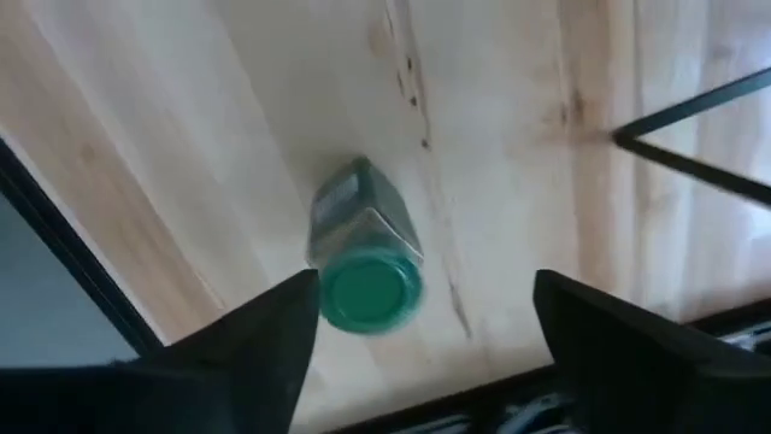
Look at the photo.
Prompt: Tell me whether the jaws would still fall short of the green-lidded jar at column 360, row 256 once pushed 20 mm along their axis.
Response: yep

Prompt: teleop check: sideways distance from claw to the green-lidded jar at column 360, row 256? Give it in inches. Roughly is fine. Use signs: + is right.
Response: -1

